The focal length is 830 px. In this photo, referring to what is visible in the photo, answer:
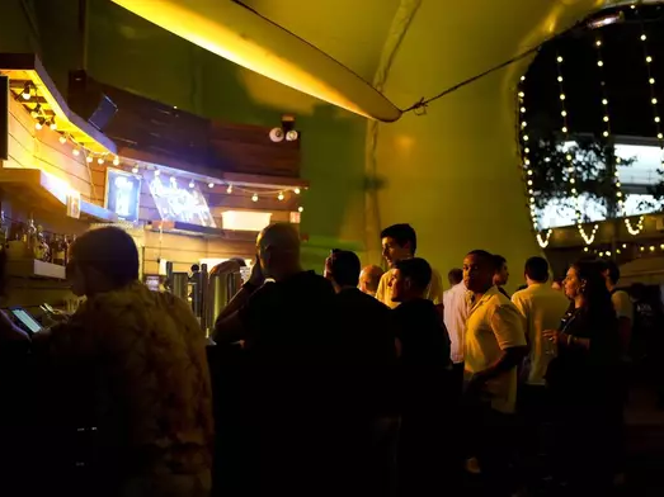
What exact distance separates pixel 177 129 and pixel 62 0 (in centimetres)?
153

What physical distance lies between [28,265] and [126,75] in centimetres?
383

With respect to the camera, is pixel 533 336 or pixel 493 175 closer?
pixel 533 336

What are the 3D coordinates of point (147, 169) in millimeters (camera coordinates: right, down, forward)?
(-1619, -698, 7214)

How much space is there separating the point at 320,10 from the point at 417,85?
4.32 ft

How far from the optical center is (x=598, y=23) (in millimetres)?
9066

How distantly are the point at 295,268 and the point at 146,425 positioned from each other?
0.99 m

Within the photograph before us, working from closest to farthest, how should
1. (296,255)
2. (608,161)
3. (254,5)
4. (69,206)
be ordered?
(296,255), (69,206), (254,5), (608,161)

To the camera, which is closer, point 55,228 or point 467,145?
point 55,228

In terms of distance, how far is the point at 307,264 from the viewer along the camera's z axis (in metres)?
8.69

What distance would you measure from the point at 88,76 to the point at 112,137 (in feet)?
1.78

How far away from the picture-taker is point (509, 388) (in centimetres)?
500

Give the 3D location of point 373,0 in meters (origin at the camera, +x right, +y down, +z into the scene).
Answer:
(0.43, -2.54, 8.46)

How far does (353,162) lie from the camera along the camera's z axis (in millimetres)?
8998

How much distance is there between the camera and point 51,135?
5.71m

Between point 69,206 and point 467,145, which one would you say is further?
point 467,145

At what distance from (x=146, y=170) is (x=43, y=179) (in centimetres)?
280

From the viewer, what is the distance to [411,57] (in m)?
8.82

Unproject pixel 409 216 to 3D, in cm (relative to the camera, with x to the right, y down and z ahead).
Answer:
(84, -35, 903)

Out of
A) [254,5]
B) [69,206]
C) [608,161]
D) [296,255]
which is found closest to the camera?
[296,255]

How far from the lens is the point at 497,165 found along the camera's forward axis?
9.11 metres

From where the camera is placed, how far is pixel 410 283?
4.25 m

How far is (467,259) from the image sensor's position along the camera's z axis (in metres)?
5.17
